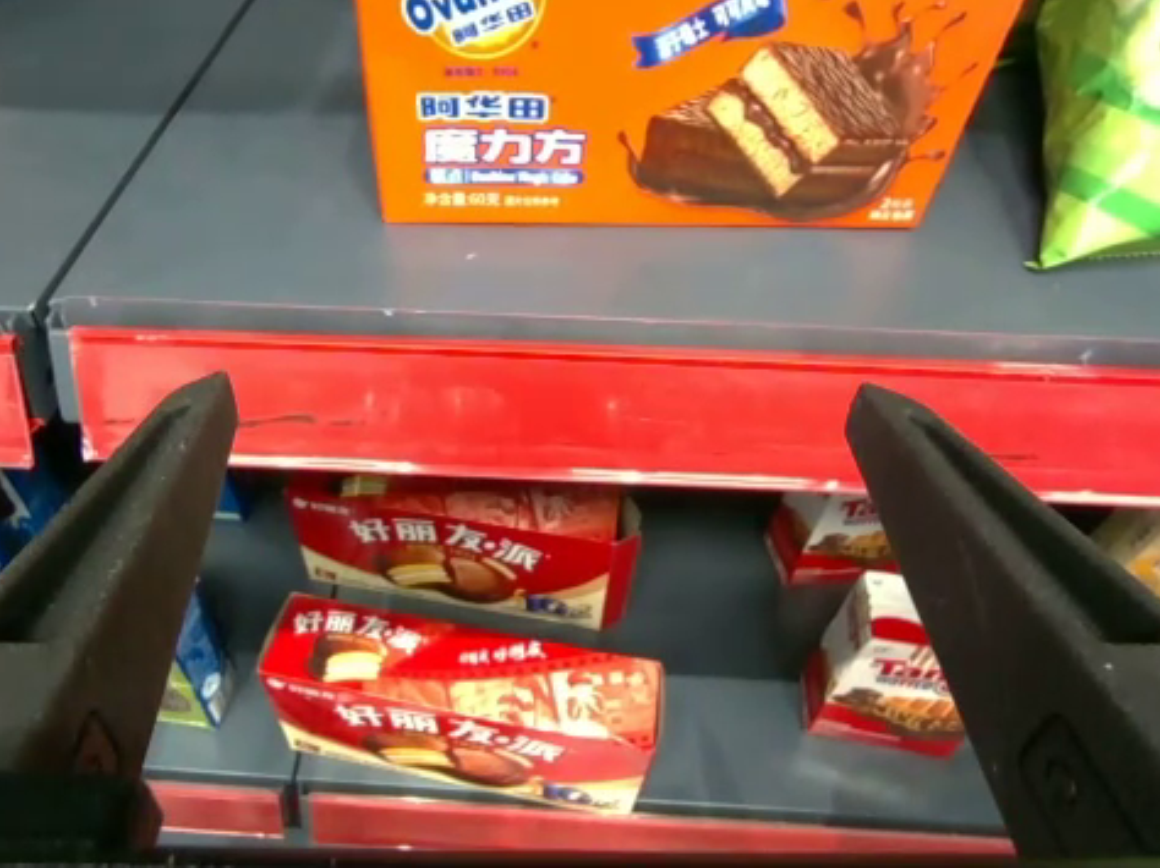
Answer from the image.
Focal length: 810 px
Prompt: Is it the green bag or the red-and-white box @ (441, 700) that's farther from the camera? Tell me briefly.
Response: Probably the red-and-white box.

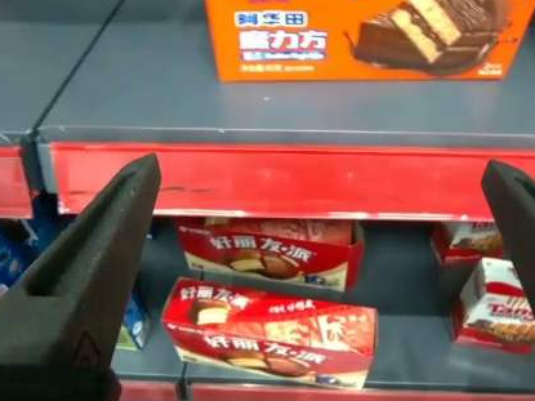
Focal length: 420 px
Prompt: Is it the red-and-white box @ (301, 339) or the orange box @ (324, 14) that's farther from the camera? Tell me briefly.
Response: Probably the red-and-white box.

